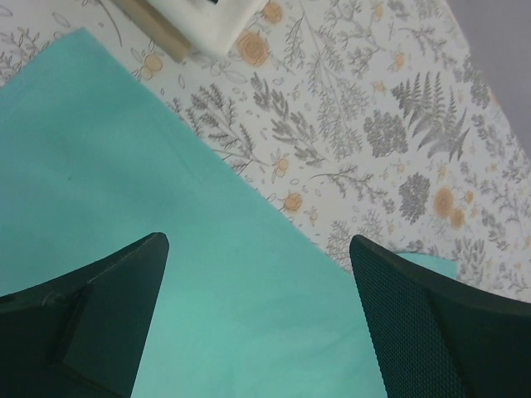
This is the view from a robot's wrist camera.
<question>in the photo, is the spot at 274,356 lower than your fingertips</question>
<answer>Yes.</answer>
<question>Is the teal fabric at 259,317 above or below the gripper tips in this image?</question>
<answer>Below.</answer>
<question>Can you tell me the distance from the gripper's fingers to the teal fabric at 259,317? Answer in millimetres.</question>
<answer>186 mm.</answer>
